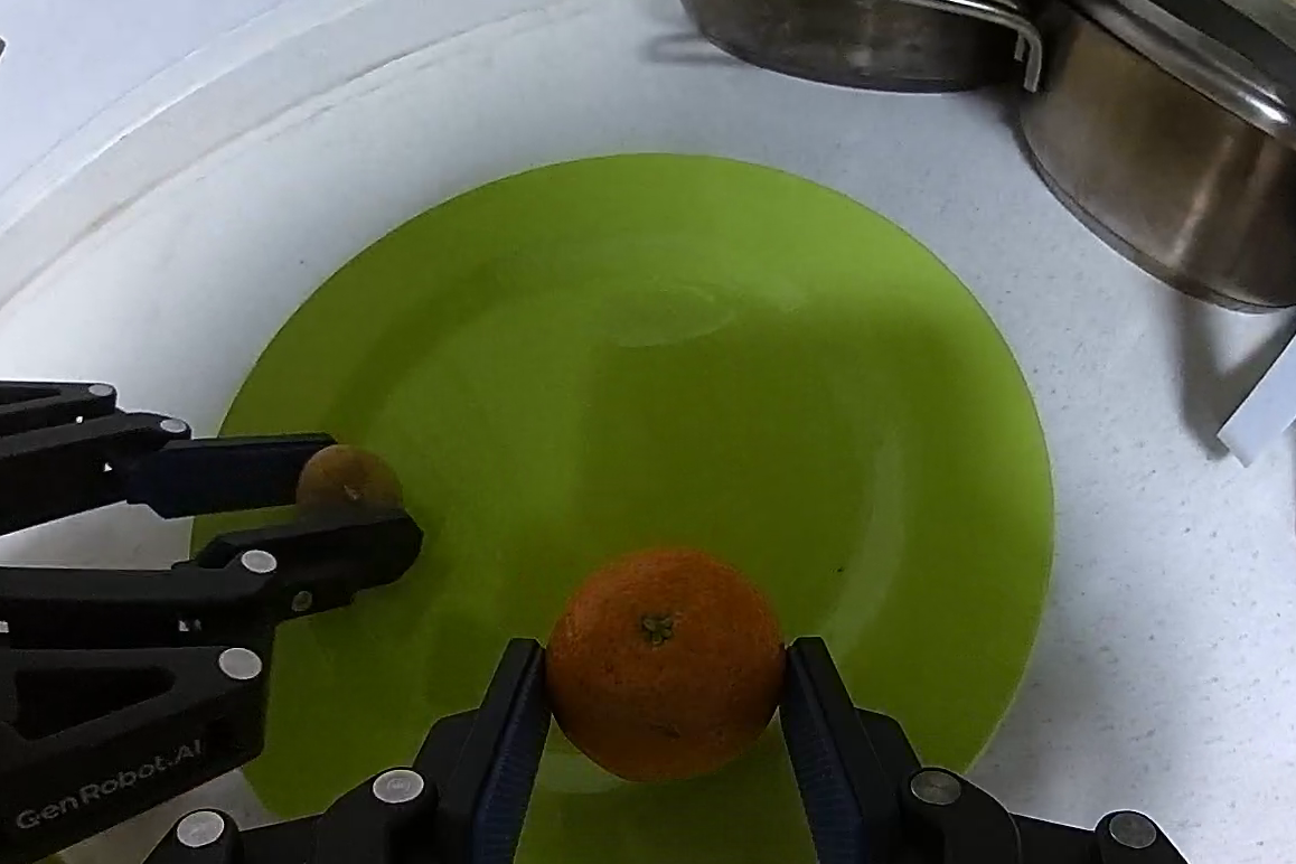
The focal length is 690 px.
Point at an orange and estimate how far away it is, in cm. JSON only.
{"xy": [664, 661], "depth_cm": 10.0}
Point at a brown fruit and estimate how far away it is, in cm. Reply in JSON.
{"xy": [348, 477], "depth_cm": 14.9}
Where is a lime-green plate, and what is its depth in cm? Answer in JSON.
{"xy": [655, 326], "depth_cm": 19.2}
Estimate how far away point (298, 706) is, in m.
0.136
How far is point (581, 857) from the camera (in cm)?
11.7
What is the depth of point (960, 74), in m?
0.246
